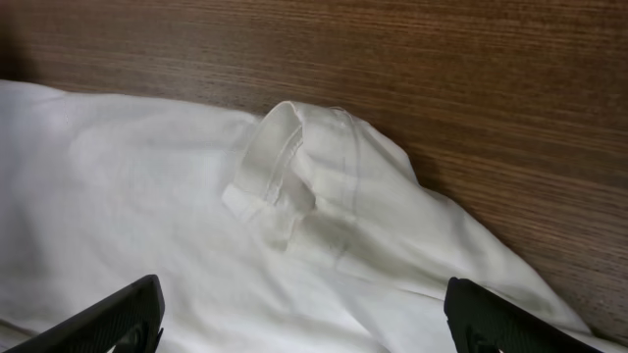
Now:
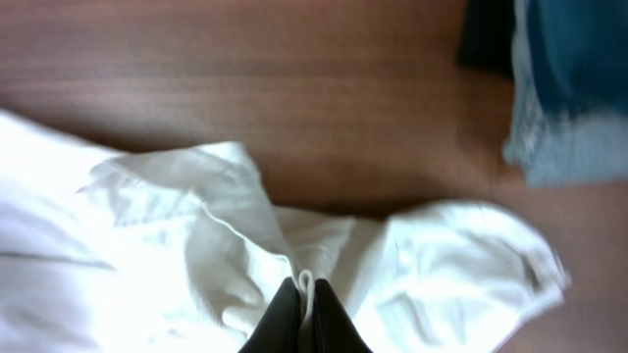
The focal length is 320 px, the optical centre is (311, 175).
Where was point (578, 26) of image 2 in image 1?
out of view
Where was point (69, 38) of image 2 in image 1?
[172, 38]
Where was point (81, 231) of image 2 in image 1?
hidden
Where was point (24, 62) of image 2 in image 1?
[107, 59]
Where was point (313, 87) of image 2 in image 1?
[549, 189]
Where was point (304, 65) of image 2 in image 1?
[539, 149]
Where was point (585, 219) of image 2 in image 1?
out of view
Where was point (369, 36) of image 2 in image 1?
out of view
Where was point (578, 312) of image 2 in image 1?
out of view
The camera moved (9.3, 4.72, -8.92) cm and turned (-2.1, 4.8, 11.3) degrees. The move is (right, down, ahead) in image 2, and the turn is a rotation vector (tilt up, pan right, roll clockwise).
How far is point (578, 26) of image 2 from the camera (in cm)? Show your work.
In image 1: out of view, so can't triangulate
Estimated depth ~ 12.7 cm
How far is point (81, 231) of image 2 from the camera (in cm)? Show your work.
In image 1: hidden, so can't triangulate
Estimated depth ~ 27.7 cm
